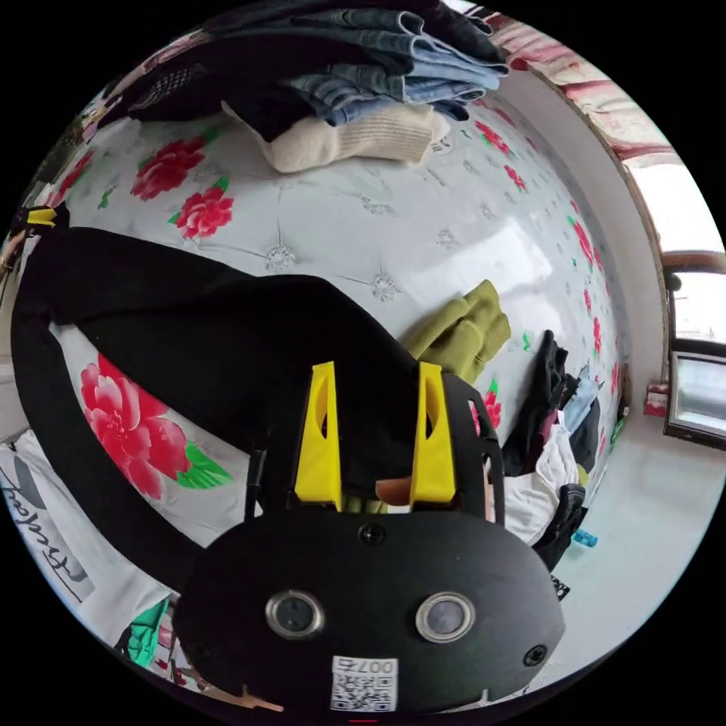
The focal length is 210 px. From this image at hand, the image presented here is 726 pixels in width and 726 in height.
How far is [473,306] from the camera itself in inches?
8.30

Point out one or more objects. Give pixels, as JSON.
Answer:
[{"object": "olive green garment", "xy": [460, 330]}]

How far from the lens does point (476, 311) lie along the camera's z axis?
0.211 meters

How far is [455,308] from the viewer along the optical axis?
0.656ft

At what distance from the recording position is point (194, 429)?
14.9 centimetres

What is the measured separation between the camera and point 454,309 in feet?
0.656
